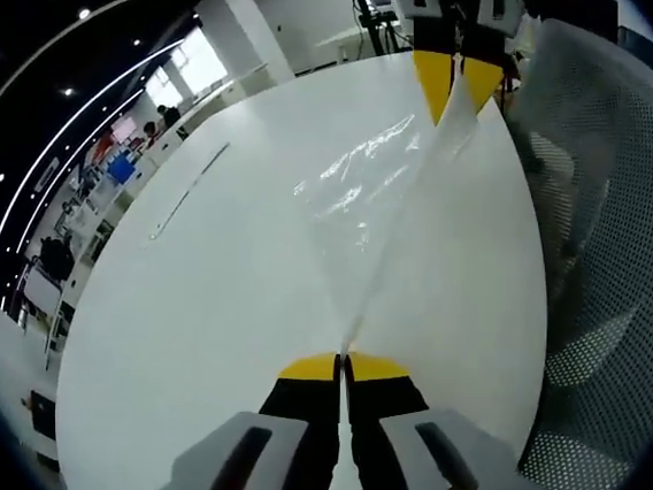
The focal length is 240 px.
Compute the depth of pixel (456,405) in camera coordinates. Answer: 10.9 cm
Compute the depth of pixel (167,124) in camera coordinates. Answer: 294.8 cm
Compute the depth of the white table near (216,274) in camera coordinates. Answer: 26.5 cm
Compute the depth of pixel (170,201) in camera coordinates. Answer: 50.1 cm
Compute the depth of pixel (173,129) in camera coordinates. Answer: 185.0 cm
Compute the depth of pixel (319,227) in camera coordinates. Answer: 24.2 cm
